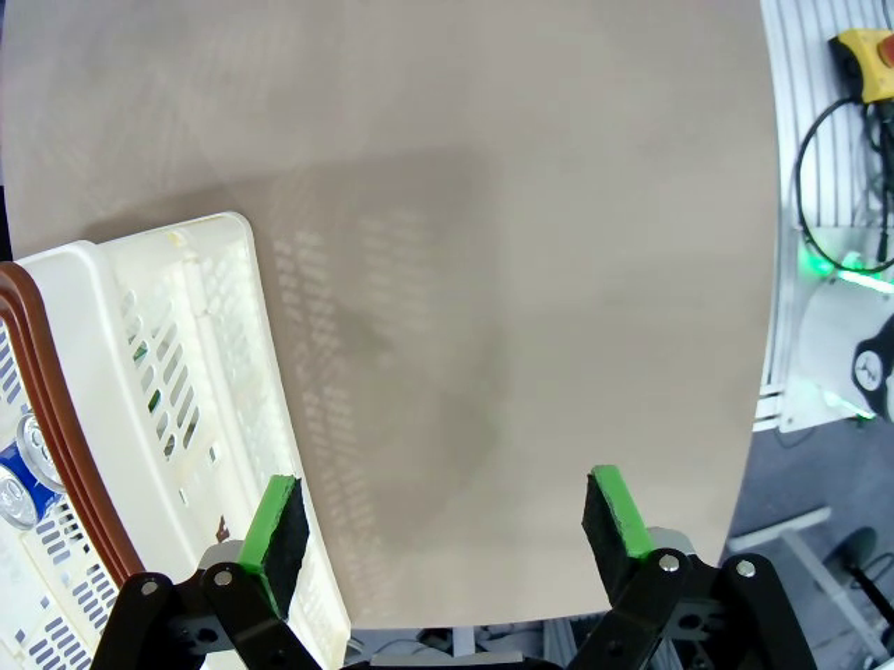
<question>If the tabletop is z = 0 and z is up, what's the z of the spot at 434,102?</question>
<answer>0.0 inches</answer>
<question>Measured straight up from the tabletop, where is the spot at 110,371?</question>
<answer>6.8 inches</answer>
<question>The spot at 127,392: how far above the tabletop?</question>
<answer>6.6 inches</answer>
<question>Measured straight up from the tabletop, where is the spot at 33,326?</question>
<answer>8.0 inches</answer>
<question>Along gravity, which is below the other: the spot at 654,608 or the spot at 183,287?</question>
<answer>the spot at 183,287</answer>
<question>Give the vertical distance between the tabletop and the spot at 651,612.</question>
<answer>10.1 inches</answer>
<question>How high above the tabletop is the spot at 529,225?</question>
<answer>0.0 inches</answer>
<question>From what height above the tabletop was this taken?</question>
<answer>12.4 inches</answer>
